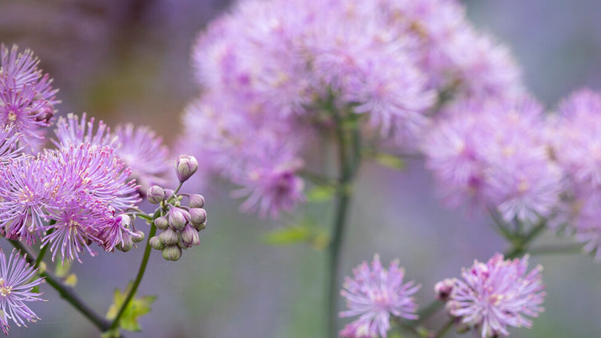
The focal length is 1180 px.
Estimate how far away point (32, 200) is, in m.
0.212
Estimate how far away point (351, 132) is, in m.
0.295
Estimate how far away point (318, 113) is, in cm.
28.9
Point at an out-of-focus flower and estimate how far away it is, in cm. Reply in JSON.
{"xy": [333, 67], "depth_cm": 27.6}
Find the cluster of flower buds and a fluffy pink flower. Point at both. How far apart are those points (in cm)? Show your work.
Cluster of flower buds: pixel (177, 215), depth ≈ 21.8 cm
Fluffy pink flower: pixel (497, 295), depth ≈ 23.6 cm
Difference across the image ≈ 6.5 cm
Depth difference = 23.6 − 21.8 = 1.8 cm
Total distance = √(difference across the image² + depth difference²) = √(6.5² + 1.8²) = 6.7 cm
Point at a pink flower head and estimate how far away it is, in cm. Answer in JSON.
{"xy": [15, 92], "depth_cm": 22.3}
